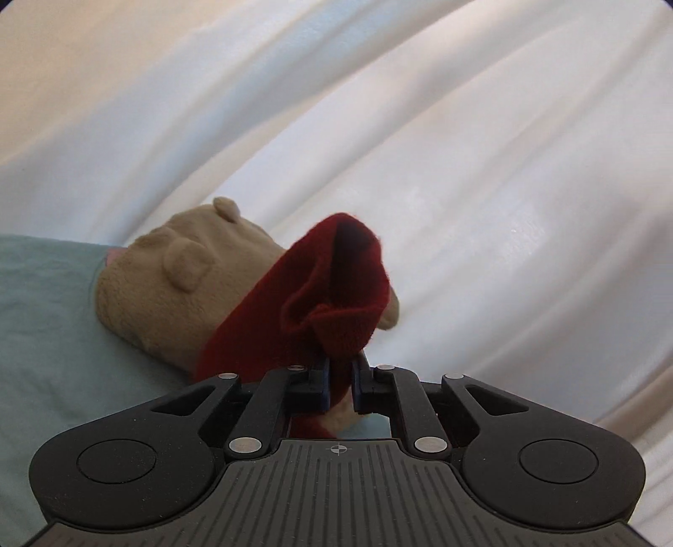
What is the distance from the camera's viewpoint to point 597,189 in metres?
0.31

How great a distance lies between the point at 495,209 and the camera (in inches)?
15.97

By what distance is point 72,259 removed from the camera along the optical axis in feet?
0.80

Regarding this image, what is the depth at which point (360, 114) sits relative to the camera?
372mm

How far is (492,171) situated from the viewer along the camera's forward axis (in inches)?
15.44

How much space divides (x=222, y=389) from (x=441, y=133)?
1.408ft

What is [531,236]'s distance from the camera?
0.38 metres

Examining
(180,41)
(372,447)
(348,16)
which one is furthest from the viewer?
(348,16)

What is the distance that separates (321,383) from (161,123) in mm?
332

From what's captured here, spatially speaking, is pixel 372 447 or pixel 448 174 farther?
pixel 448 174

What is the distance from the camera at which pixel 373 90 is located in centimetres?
34.9

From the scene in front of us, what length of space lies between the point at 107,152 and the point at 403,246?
437mm

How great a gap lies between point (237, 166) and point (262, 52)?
0.15m

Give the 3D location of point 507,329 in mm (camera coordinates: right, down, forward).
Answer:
(244, 73, 409)

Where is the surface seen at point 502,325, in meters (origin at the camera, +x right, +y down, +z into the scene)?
(0.238, 0.068, 0.414)

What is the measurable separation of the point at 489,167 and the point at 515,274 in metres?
0.16

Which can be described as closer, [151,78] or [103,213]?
[151,78]

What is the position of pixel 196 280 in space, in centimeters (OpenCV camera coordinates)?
(-13.4, 0.2, 27.5)

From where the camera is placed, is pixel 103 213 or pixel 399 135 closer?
pixel 103 213

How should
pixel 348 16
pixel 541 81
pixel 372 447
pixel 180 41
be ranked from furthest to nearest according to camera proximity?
pixel 541 81, pixel 348 16, pixel 180 41, pixel 372 447

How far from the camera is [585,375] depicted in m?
0.33

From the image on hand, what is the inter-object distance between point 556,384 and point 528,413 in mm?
416

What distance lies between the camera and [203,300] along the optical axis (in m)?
0.27
